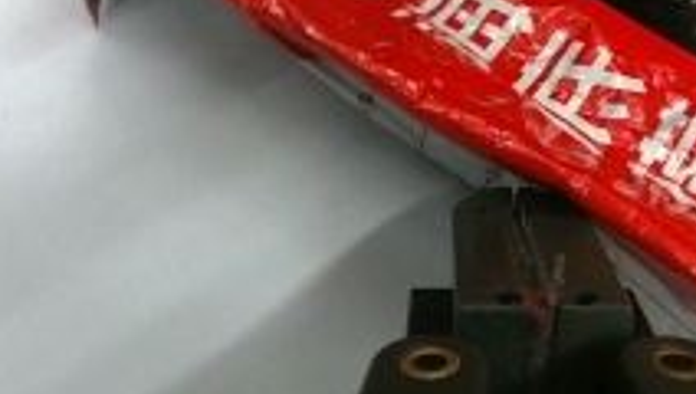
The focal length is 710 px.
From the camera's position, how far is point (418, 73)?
87 mm

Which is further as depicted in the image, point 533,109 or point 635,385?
point 533,109

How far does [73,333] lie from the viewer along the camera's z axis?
0.347 feet

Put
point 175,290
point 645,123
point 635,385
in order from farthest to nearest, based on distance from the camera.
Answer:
point 175,290, point 645,123, point 635,385

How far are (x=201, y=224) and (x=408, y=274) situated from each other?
33 millimetres

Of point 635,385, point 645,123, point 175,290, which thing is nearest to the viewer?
point 635,385

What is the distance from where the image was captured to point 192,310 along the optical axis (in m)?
0.108

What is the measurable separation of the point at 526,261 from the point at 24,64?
88 mm

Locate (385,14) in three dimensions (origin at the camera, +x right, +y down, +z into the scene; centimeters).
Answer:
(0.5, -2.3, 9.1)

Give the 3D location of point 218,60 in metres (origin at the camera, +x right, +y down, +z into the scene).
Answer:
(-0.021, -0.023, 0.124)

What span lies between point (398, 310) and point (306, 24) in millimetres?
45

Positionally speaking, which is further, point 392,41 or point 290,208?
point 290,208

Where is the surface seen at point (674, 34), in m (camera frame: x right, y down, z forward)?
(0.041, -0.021, 0.086)

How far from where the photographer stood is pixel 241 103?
0.121 metres

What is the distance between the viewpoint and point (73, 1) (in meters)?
0.127

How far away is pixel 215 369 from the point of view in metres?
0.104

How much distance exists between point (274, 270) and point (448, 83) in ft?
0.136

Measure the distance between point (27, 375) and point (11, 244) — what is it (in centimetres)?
2.0

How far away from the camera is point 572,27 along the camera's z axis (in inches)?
3.45

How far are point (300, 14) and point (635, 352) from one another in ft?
0.185

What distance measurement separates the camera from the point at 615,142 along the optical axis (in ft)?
0.273

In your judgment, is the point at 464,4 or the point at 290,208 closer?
the point at 464,4

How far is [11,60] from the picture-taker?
0.122m
